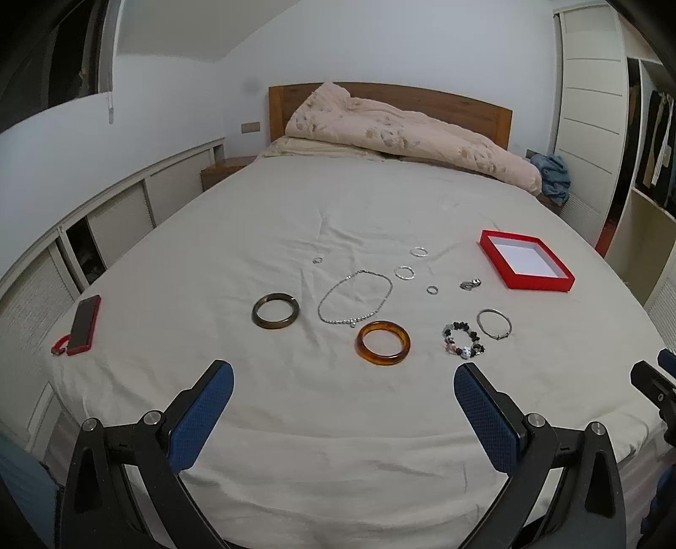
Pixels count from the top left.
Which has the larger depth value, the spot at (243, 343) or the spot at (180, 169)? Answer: the spot at (180, 169)
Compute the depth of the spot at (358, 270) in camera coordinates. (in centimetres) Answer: 50.0cm
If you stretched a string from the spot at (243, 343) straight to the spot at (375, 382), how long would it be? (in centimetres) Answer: 19.5cm
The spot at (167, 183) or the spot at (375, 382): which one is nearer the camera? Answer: the spot at (375, 382)
